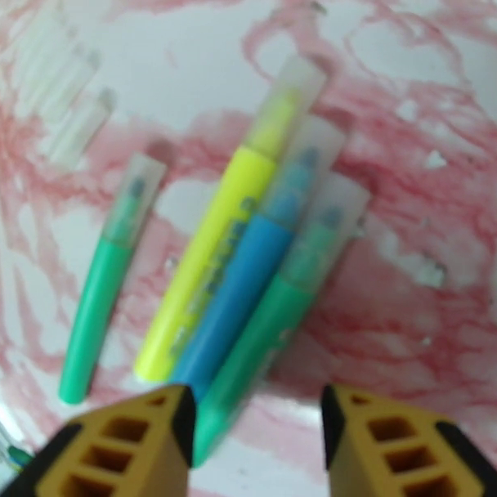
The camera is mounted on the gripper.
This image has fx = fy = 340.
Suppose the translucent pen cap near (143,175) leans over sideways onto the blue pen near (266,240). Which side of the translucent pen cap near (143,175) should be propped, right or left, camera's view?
right

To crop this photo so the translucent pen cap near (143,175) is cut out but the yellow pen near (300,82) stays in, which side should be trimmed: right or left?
left

